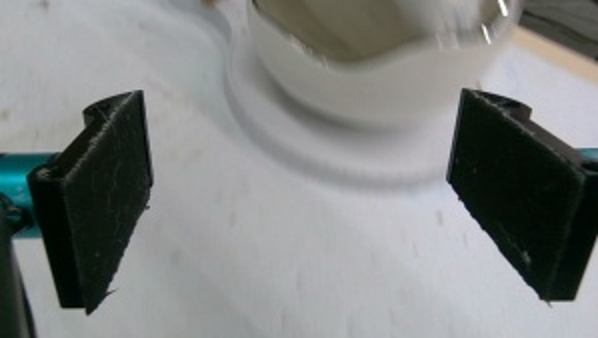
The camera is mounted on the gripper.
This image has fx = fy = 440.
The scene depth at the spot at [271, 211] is 22.0 cm.
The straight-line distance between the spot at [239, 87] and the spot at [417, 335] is 15.8 cm.
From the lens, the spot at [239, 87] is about 25.3 cm away.
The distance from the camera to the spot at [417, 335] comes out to 19.6 cm.
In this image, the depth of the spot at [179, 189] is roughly 21.8 cm.
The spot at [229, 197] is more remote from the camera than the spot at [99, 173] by 14.1 cm.
